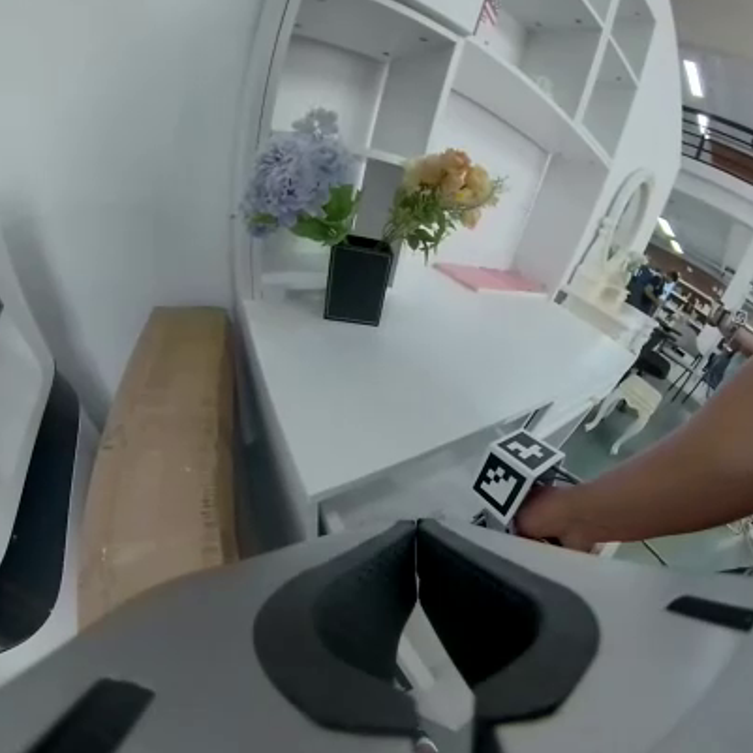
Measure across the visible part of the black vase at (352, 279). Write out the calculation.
Real span ≈ 9.0 cm
Edges: (327, 275), (388, 285)
Span in the image = √((388 - 327)² + (285 - 275)²) = 62 px
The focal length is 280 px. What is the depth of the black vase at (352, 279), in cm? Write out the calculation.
Distance from the camera = focal length · real span / span in the image = 280 · 9.0 / 62 = 40.6 cm
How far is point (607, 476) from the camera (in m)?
0.24
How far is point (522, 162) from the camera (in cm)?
77.0
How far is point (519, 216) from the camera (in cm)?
92.3
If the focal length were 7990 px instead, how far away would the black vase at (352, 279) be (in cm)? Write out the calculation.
Distance from the camera = focal length · real span / span in the image = 7990 · 9.0 / 62 = 1159.8 cm
